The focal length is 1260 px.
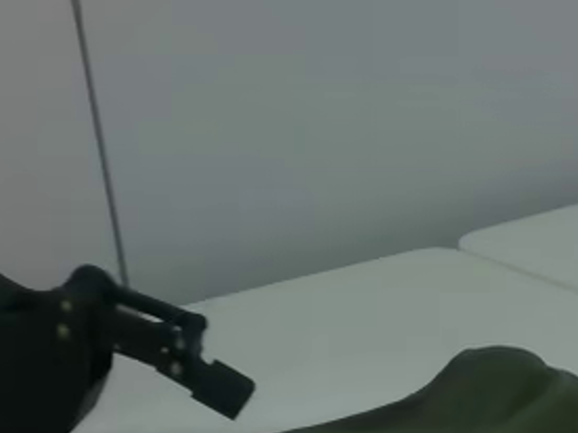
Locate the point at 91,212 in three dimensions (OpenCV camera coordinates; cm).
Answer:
(-12.2, -0.2, 78.7)

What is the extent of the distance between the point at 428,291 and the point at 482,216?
6.62 inches

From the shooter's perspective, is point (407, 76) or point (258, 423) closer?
point (258, 423)

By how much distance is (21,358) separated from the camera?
448mm

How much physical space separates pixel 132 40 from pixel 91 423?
266 mm

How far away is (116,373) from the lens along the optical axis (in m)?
0.671

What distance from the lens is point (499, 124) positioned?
0.882 meters

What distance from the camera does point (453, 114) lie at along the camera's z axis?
86.7 cm

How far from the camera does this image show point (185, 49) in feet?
2.591

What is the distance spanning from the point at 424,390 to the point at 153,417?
13.2cm

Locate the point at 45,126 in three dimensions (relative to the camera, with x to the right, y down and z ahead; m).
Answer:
(-0.146, -0.053, 0.768)

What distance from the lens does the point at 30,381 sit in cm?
45.0

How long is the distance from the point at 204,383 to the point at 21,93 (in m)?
0.340

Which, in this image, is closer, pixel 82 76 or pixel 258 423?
pixel 258 423

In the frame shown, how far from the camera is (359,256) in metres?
0.863

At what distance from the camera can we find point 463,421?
21.01 inches

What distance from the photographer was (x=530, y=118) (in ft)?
2.920

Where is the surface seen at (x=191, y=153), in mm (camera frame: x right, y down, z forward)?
(-61, -39, 805)

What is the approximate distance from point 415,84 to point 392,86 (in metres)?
0.017

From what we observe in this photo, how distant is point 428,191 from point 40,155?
0.873ft

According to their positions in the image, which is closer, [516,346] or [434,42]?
[516,346]
